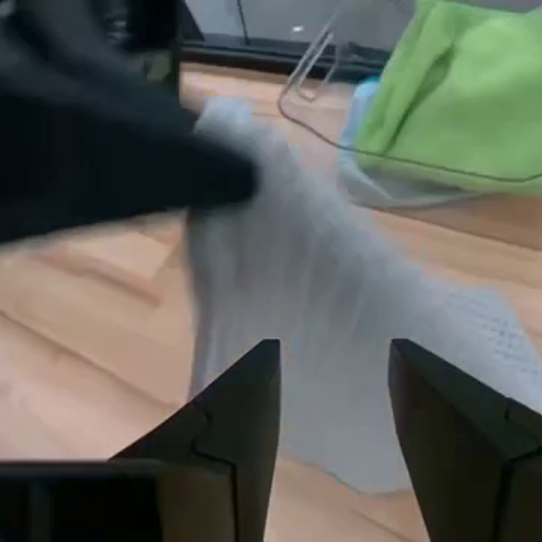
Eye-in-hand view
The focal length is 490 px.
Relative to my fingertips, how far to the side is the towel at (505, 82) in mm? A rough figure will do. 142 to the right
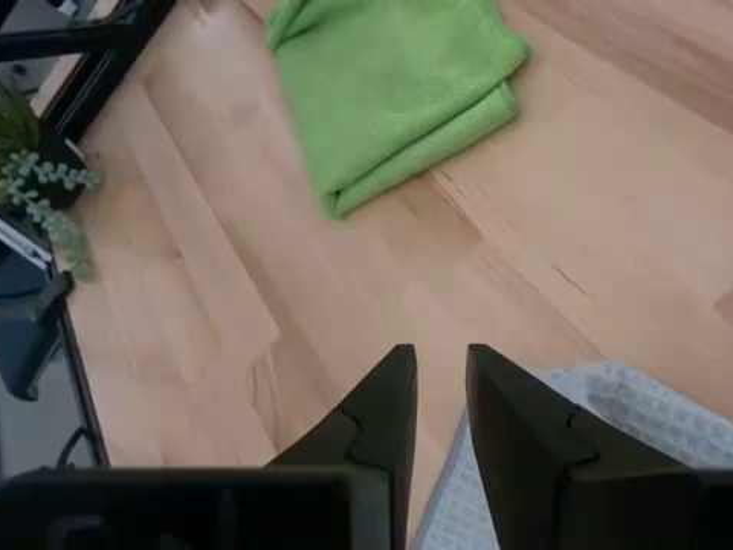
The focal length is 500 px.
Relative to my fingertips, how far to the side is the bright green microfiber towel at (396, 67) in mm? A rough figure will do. 15 to the left
